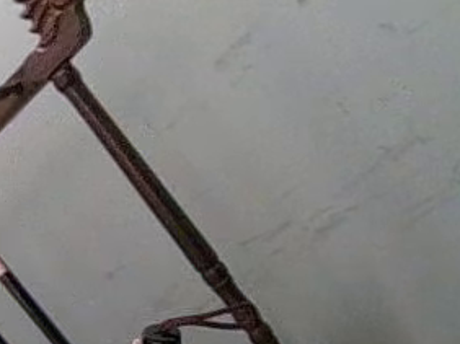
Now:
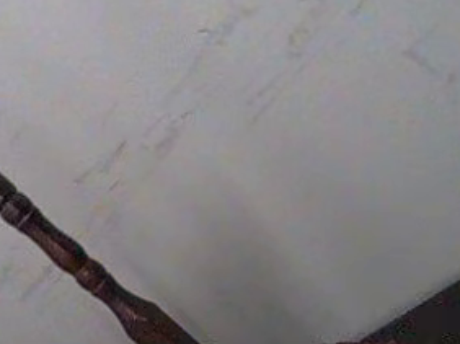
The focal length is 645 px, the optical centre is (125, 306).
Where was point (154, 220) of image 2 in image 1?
[300, 288]
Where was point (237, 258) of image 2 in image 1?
[366, 333]
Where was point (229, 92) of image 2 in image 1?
[391, 198]
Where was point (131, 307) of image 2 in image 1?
out of view
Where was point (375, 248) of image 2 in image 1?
out of view
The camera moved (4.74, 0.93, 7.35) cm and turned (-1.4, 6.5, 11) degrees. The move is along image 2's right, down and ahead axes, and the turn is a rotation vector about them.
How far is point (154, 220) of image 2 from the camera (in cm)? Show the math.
In image 1: (300, 288)
Lens distortion: small
With the camera's turn undone = (300, 288) rotated by (1.4, -6.5, -11) degrees = (216, 247)
Disparity in x = 216 - 154 = 62 px
Pixels from centre = 216 - 125 = 91 px
Depth = (focal length * move right - pixels from centre * move ahead) / disparity = (645 * 4.74 - 91 * 7.35) / 62 = (3057.3 - 668.85) / 62 = 2388.45 / 62 = 38.5 cm
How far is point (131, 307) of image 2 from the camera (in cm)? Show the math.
In image 1: out of view, so can't triangulate
Depth: about 27.1 cm
